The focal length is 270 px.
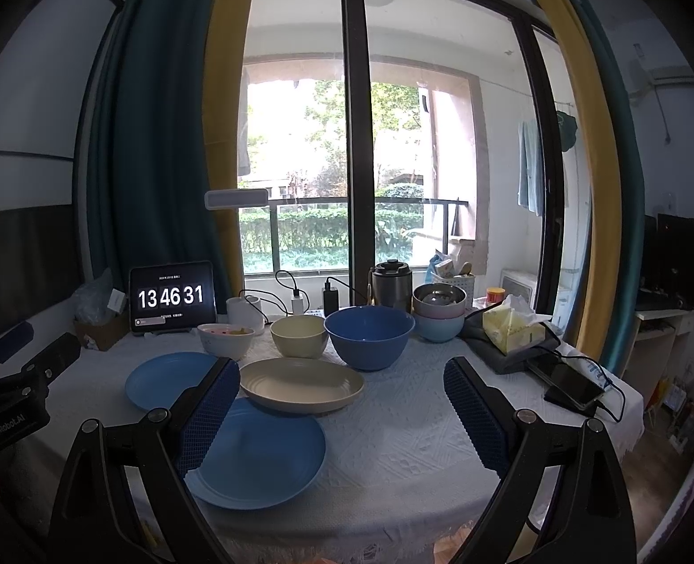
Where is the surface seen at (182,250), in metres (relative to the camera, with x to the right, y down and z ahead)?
(-0.457, -0.088, 0.658)

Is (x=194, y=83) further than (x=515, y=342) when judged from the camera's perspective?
Yes

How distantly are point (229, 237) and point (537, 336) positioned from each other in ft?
2.418

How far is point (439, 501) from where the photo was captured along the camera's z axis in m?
0.207

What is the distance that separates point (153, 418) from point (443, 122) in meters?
2.576

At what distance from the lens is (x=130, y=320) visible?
1.756 ft

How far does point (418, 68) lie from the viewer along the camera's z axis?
1819 mm

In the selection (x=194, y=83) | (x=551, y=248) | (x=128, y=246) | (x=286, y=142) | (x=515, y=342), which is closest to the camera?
(x=515, y=342)

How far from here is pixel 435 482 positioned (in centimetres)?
23.2

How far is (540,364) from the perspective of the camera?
39.0 centimetres

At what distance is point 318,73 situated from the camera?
1412 millimetres

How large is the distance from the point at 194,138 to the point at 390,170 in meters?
1.856

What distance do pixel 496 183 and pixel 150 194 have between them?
254.1cm

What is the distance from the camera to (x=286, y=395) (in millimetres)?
406

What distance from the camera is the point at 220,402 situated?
88 mm

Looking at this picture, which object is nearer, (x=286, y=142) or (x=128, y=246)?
(x=128, y=246)

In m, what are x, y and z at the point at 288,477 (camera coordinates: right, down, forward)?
(-0.064, 0.219, 0.245)

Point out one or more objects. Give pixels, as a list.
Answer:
- cream bowl [298,335]
- deep blue bowl [368,336]
